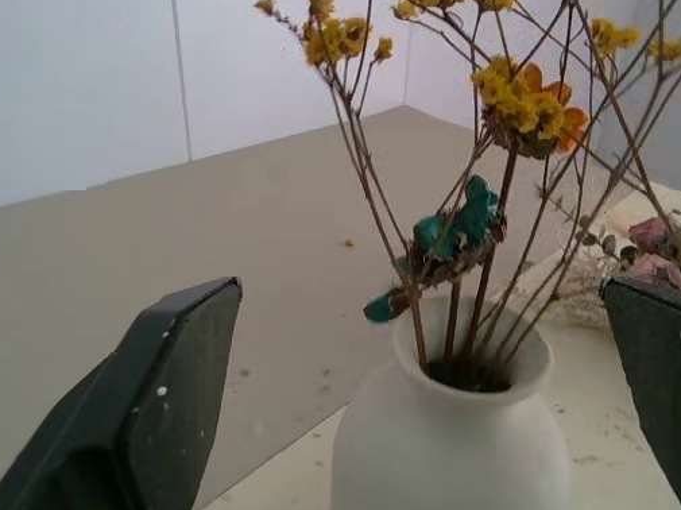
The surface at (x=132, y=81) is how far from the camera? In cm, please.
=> 56.7cm
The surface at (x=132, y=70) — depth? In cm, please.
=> 56.2cm
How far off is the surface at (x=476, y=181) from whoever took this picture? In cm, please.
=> 16.2cm
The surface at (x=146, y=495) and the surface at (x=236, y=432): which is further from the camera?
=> The surface at (x=236, y=432)
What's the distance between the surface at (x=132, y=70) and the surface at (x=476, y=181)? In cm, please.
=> 50.6cm
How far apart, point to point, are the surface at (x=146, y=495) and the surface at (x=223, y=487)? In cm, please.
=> 22.9cm
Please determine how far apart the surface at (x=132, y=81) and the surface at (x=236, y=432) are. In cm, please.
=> 41.9cm
